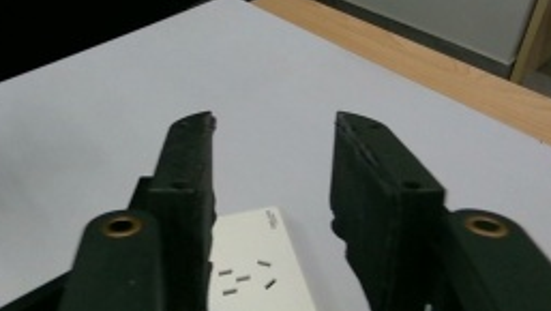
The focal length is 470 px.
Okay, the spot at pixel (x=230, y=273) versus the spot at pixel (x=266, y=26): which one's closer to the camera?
The spot at pixel (x=230, y=273)
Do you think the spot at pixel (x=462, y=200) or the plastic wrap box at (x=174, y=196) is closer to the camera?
Can't see any plastic wrap box
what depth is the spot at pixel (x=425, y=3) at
154.1 centimeters
